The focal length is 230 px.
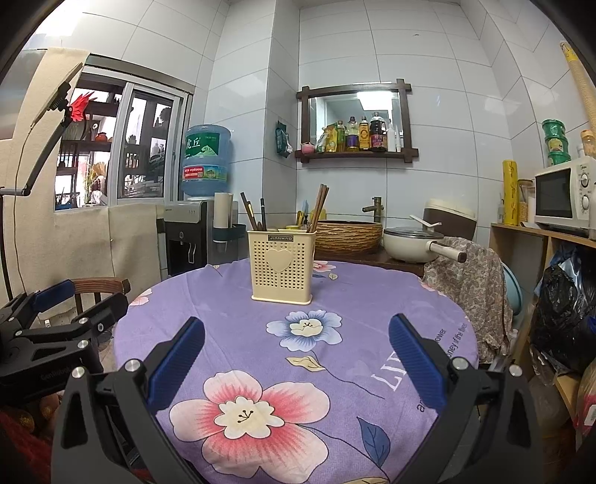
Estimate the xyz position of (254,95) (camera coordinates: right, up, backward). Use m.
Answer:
(-0.247, 0.893, -1.067)

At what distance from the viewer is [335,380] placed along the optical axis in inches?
9.44

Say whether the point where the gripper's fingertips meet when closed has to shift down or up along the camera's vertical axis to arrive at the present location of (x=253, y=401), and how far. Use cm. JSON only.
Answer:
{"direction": "down", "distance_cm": 12.3}

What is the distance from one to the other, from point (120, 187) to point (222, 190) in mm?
579

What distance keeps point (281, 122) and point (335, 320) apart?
1235 millimetres

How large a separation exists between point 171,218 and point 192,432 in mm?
1120

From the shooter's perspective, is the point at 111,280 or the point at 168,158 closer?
the point at 111,280

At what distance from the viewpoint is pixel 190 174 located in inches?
39.77

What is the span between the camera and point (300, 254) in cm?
45.9

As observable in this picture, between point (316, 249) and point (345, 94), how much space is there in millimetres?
1064

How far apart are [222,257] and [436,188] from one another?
4.126 feet

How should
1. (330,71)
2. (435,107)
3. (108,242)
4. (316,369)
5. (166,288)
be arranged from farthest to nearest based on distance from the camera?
(330,71), (435,107), (108,242), (166,288), (316,369)

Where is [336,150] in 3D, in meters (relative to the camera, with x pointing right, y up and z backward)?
(0.227, 0.604, -1.246)

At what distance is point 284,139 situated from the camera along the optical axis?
3.852 feet

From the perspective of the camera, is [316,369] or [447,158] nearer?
[316,369]

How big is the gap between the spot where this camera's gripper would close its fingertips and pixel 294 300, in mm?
362

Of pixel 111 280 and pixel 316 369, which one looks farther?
pixel 111 280

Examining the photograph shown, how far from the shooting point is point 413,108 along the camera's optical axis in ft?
3.500

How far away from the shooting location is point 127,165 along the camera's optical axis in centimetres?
90.6

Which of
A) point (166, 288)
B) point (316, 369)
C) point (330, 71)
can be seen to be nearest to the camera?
point (316, 369)

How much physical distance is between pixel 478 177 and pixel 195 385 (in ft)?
5.032

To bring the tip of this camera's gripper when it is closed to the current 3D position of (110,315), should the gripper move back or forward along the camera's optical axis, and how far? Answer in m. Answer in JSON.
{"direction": "back", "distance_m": 0.022}

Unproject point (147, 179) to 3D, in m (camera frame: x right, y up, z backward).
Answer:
(-0.856, 0.417, -1.051)

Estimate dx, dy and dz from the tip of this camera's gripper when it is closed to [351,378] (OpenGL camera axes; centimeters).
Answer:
(6.3, -11.5, -11.0)

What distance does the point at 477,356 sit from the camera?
0.809ft

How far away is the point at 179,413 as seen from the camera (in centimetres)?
16.8

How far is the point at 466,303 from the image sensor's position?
0.728 metres
